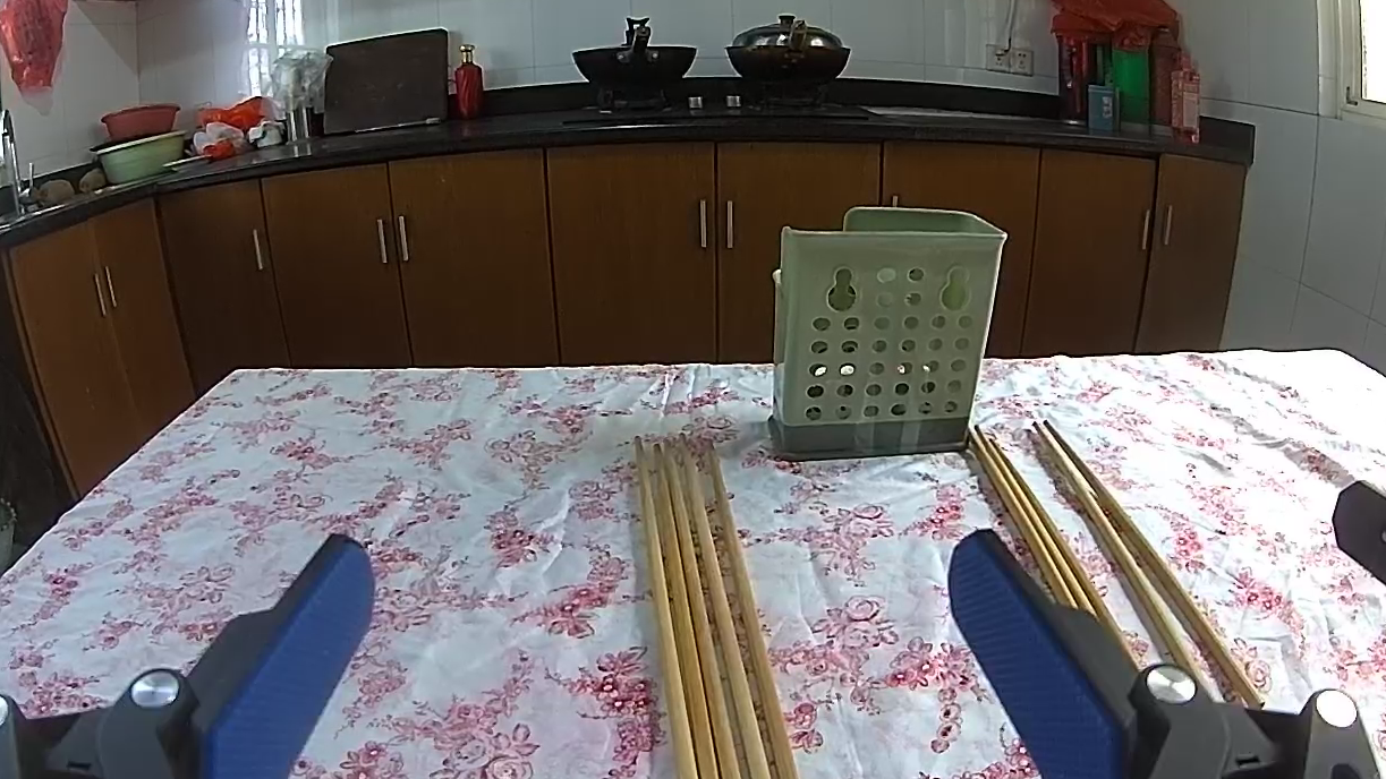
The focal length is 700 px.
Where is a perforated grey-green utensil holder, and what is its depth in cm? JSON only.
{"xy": [885, 298], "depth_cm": 38.3}
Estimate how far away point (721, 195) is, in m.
1.53
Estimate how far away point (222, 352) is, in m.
1.69
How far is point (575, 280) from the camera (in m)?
1.60
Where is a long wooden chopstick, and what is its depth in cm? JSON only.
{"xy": [653, 538], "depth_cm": 34.5}
